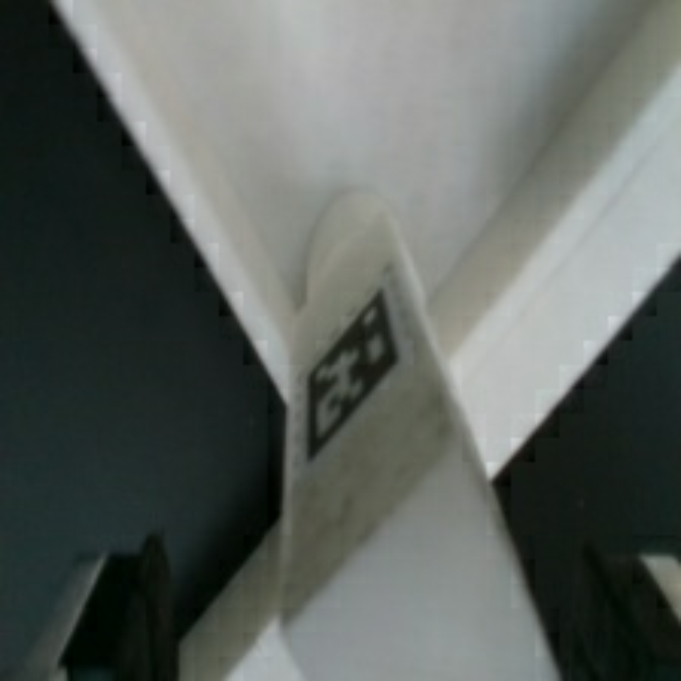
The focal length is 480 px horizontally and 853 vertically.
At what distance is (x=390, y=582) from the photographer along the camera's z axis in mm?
68

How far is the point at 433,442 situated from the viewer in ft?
0.220

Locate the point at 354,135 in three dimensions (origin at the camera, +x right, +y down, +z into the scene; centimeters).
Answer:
(0.3, -3.5, 14.9)

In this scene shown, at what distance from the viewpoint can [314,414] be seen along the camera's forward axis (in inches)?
3.79

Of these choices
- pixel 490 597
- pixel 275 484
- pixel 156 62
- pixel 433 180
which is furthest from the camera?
pixel 275 484

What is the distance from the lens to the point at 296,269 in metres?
0.156

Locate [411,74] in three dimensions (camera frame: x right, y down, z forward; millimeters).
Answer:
(20, -45, 146)

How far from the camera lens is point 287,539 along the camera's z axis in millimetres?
81

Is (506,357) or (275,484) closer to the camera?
(506,357)

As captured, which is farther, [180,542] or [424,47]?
[180,542]

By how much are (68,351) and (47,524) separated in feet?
0.130

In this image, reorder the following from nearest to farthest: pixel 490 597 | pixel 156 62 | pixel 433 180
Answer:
1. pixel 490 597
2. pixel 156 62
3. pixel 433 180

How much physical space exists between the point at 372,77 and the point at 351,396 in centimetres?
7.6

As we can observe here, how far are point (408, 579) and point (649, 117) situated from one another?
0.107 meters

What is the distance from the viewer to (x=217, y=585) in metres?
0.181

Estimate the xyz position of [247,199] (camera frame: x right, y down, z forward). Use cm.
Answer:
(-3.0, -2.4, 15.0)

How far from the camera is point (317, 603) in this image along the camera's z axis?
0.069 metres

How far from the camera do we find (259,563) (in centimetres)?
17.4

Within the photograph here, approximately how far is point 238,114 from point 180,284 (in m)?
0.037

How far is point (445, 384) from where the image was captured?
0.245 feet

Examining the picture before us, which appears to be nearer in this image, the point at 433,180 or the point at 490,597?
the point at 490,597

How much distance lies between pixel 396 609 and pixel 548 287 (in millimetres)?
89

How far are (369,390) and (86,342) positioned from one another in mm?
113
